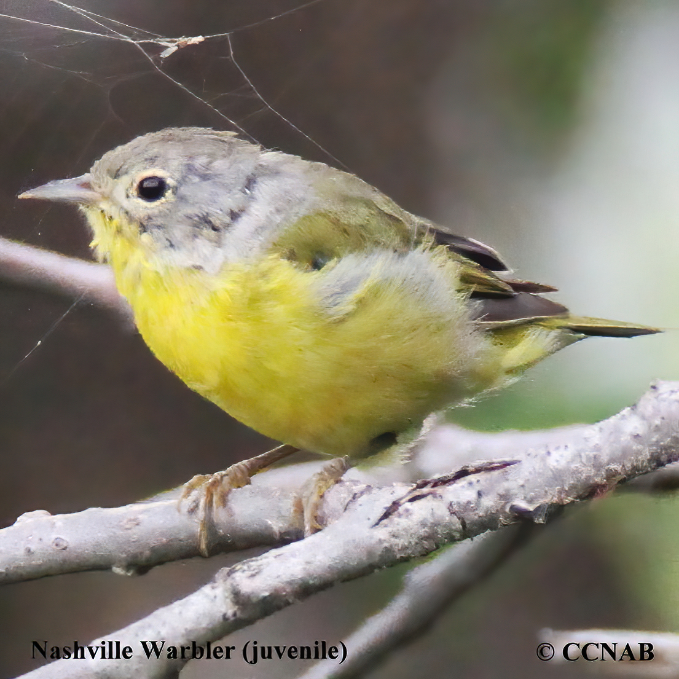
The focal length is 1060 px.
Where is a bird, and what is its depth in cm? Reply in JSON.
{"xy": [309, 293], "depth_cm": 16.6}
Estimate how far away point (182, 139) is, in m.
0.17
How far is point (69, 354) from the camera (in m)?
0.18
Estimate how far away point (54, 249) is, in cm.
17.9
